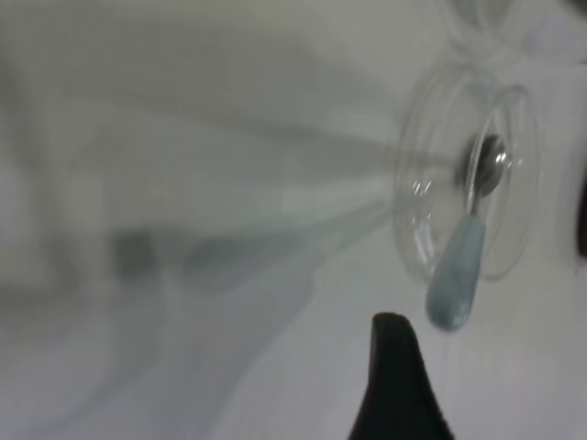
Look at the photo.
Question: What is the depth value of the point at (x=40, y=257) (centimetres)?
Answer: approximately 10.3 centimetres

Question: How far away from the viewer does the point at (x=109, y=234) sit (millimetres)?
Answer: approximately 113 millimetres

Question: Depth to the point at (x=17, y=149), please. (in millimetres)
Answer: approximately 97 millimetres

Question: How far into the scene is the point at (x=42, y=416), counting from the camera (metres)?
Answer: approximately 0.107 metres

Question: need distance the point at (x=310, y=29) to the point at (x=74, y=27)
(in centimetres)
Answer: approximately 6.8 centimetres

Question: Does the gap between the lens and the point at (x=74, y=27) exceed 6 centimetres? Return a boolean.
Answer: true

